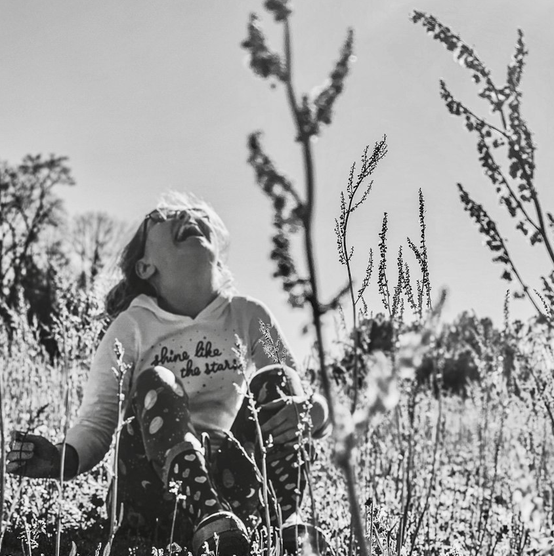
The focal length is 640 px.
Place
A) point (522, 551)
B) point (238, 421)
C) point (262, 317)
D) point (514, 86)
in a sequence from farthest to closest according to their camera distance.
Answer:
1. point (262, 317)
2. point (238, 421)
3. point (522, 551)
4. point (514, 86)

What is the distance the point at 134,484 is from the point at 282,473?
30.7 inches

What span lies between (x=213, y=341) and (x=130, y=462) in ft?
2.20

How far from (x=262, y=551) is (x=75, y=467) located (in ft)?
3.97

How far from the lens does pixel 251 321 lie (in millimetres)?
3167

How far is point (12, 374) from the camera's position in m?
4.33

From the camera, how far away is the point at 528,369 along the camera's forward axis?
248 centimetres

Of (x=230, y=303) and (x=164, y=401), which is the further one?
(x=230, y=303)

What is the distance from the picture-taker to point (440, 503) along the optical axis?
130 inches

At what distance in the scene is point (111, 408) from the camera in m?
2.92

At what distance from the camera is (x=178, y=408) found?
2.52m

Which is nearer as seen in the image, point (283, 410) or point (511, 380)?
point (283, 410)

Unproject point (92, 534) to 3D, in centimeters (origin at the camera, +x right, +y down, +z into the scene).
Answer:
(-73, 102, 257)

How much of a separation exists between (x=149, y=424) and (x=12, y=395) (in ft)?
6.18

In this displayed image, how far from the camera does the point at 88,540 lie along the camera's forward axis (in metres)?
2.49

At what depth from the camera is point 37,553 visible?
234 cm

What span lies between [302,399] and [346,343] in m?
0.87

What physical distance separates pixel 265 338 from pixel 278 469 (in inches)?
21.0

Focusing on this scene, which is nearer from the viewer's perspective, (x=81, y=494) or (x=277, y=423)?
(x=277, y=423)

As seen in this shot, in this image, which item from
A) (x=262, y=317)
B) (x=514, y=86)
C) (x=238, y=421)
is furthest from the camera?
(x=262, y=317)

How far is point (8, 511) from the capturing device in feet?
8.55

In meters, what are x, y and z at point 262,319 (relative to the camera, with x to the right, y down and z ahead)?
(-0.07, 0.20, 3.15)

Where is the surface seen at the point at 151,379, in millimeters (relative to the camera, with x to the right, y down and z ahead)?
(-505, 413, 2617)
